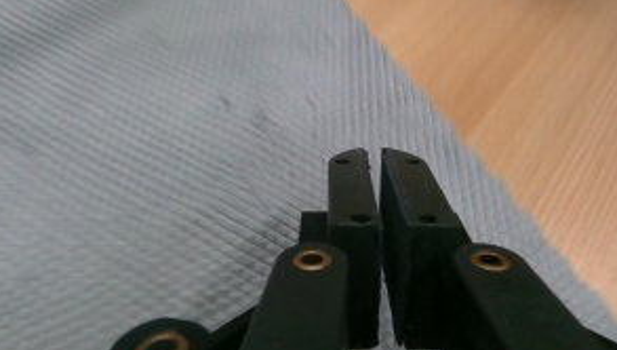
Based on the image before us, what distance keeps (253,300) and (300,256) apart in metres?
0.049

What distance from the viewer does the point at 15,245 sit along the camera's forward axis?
0.117 meters

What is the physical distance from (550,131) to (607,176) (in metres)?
0.023

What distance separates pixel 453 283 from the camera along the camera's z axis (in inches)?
2.73

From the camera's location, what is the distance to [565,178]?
0.470 feet

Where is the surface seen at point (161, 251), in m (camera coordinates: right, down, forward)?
(-0.038, 0.020, 0.120)

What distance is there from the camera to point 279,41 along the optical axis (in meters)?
0.161

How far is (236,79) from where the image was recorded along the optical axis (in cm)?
15.0

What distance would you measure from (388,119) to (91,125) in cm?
9.1

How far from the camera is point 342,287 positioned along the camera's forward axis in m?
0.064

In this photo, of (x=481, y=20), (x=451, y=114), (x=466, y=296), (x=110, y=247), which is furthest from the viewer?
(x=481, y=20)

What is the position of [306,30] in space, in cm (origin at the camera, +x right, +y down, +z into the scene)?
(-0.1, -5.3, 16.5)

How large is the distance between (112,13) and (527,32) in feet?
0.515

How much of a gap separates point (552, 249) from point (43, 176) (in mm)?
145

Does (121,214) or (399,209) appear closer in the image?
(399,209)

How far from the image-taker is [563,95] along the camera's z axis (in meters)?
0.161

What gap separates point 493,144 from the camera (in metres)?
0.147

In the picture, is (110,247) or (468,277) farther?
(110,247)

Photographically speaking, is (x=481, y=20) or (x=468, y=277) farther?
(x=481, y=20)

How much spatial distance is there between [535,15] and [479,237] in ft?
0.358

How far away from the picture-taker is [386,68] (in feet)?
0.522

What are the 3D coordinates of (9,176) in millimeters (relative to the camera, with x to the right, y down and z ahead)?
(-81, 0, 126)

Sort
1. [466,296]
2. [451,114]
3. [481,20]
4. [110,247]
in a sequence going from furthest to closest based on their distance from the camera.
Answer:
[481,20], [451,114], [110,247], [466,296]
